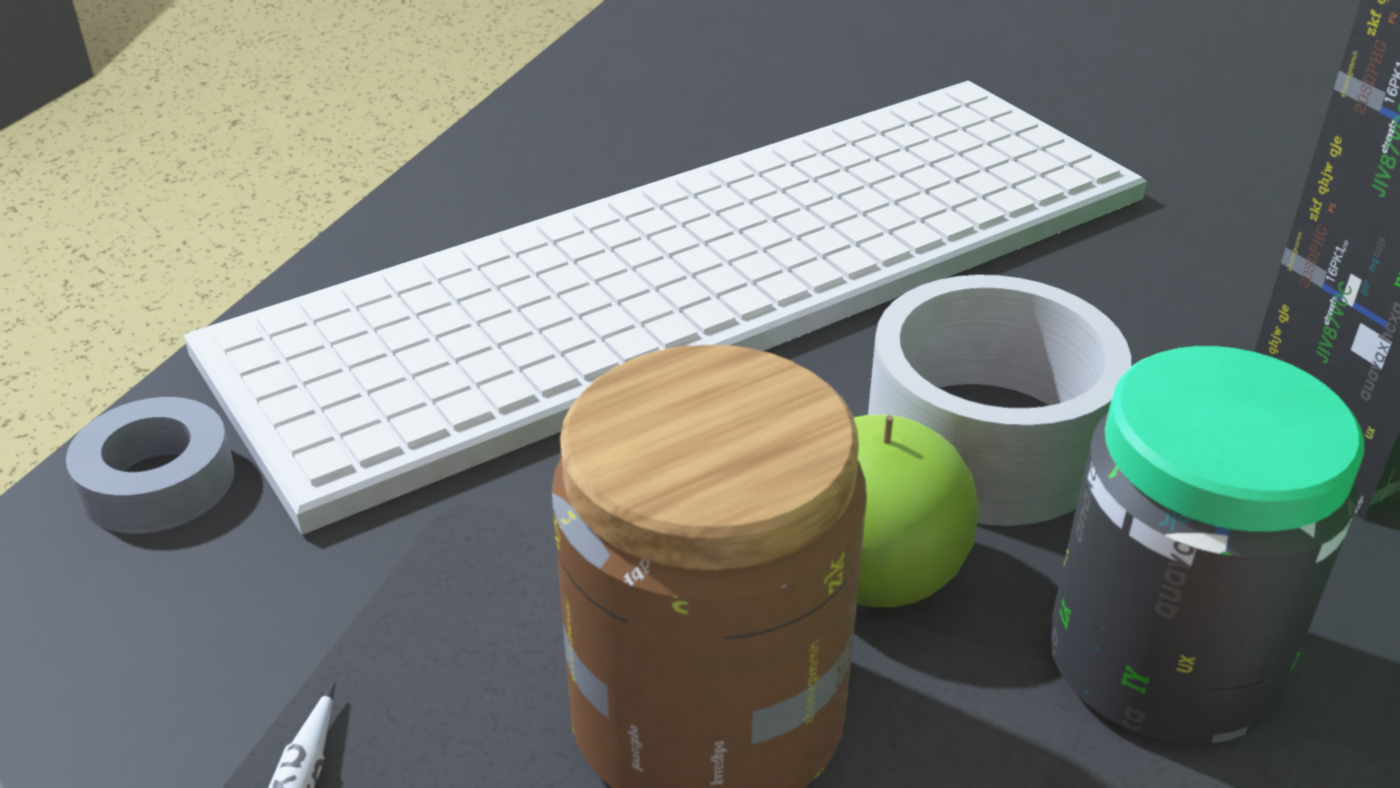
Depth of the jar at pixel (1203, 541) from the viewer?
About 38.9 cm

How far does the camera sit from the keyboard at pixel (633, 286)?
About 61.4 cm

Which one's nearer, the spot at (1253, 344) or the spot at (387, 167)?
The spot at (1253, 344)

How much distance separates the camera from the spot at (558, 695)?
About 45.8 cm

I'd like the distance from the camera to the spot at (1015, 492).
About 51.1 cm

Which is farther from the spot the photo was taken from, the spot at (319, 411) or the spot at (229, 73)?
The spot at (229, 73)

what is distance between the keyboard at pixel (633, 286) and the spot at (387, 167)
About 180.0 cm

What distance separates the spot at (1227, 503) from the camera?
About 38.1 cm

